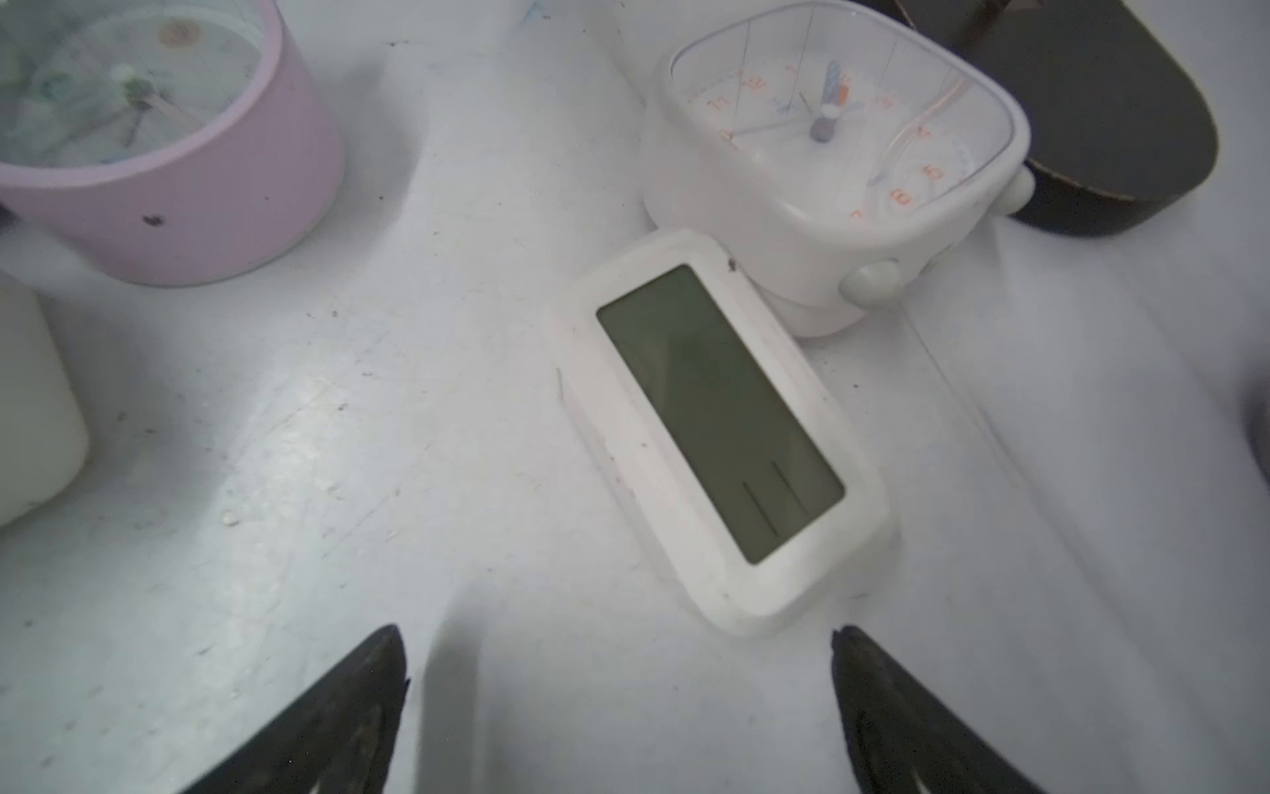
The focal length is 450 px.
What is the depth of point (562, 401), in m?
0.129
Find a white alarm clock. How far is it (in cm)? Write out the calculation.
Position in the image: (835, 147)
Edge pixels: (688, 43), (946, 249)
Size in the image = √((946 − 688)² + (249 − 43)²) = 330 px
True size ≈ 9.3 cm
Depth = focal length × true size ÷ size in the image = 450 × 9.3 ÷ 330 = 12.7 cm
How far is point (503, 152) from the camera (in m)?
0.157
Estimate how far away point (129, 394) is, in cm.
11.4
